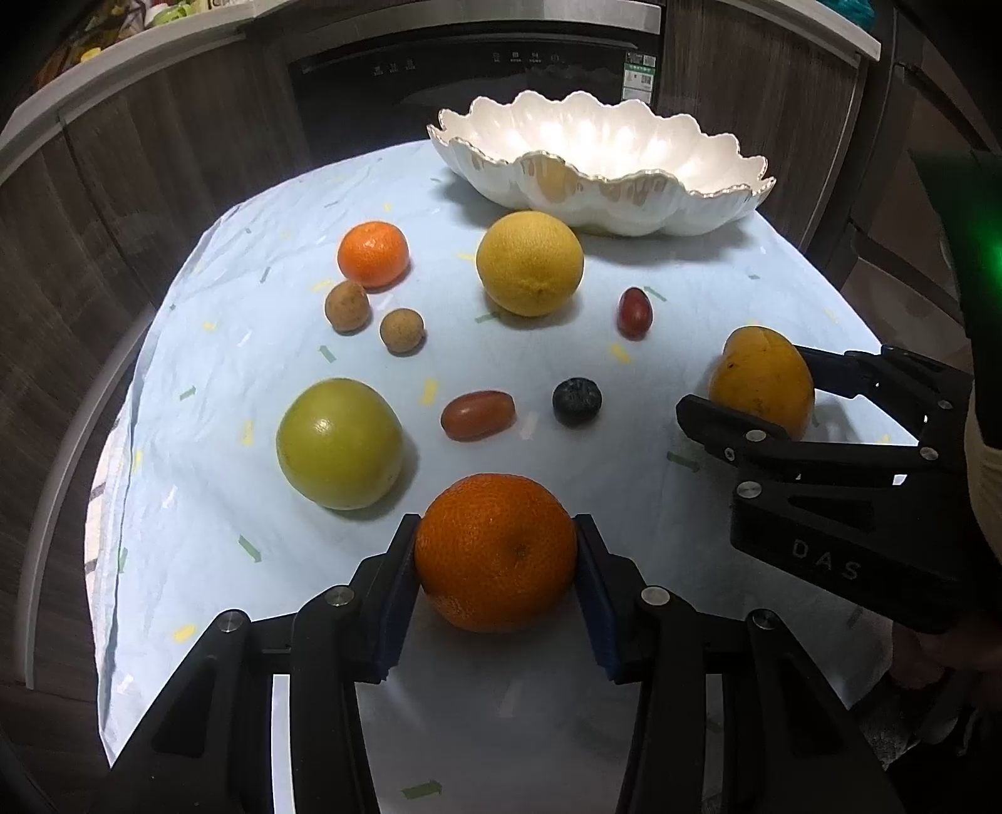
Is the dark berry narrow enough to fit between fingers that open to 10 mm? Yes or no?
No.
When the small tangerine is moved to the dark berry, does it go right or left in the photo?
Right.
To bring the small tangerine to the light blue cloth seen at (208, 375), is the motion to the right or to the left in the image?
Left.
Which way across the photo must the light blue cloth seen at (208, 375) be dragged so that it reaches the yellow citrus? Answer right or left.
Right.
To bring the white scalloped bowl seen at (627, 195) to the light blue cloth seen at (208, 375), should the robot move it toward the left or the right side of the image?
Left.
